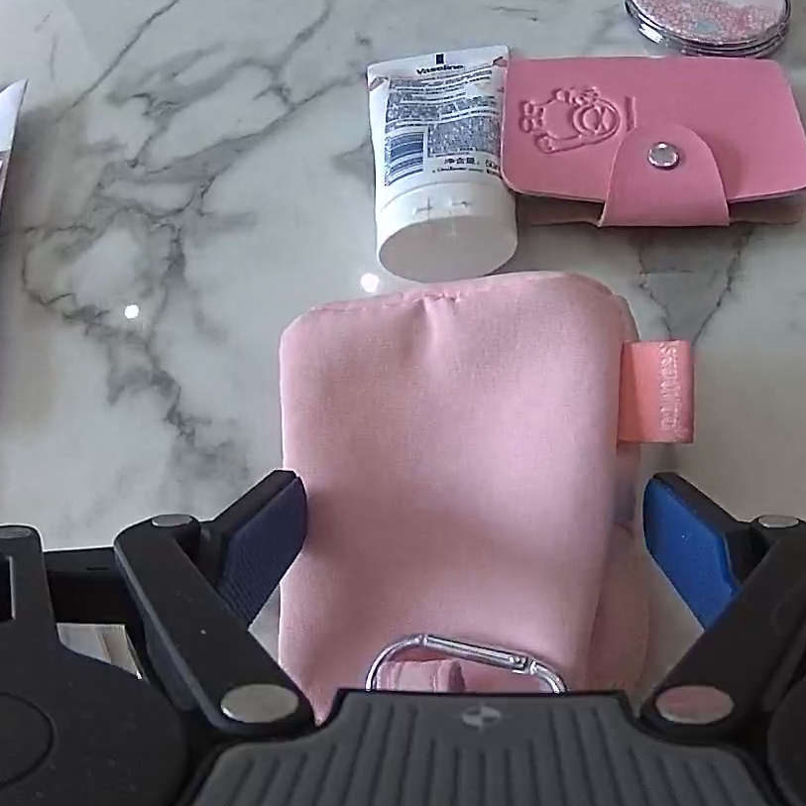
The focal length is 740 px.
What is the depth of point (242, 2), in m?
0.32
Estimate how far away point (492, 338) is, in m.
0.15
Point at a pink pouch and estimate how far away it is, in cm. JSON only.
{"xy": [457, 444], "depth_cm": 14.8}
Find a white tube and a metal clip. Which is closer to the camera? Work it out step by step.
White tube: pixel (442, 157), depth ≈ 22.1 cm
Metal clip: pixel (467, 667), depth ≈ 14.4 cm
Compare the depths: 14.4 < 22.1
Answer: metal clip
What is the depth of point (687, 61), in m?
0.24
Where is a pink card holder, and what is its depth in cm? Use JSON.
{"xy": [660, 142], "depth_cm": 21.9}
